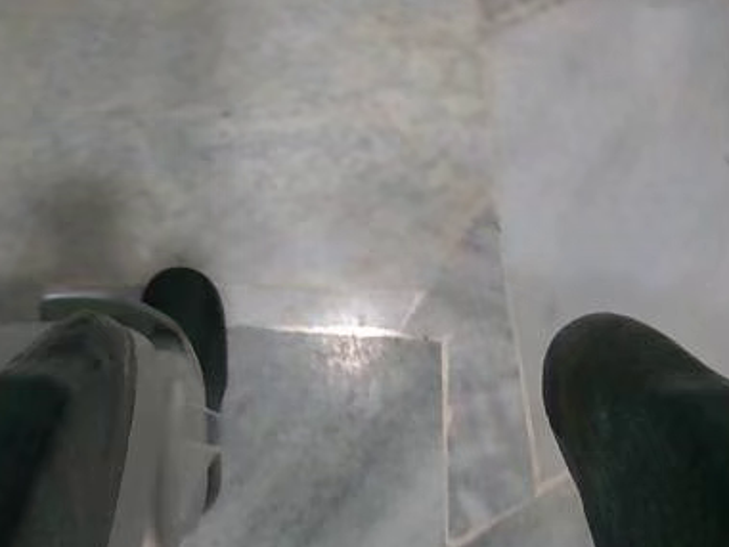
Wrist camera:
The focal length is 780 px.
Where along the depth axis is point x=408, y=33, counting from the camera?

25.5 inches

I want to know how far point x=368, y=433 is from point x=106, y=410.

22.1 inches

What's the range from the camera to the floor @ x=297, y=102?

24.9 inches

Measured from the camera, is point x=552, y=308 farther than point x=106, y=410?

yes

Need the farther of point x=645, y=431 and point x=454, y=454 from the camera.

point x=454, y=454

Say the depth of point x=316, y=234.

24.9 inches

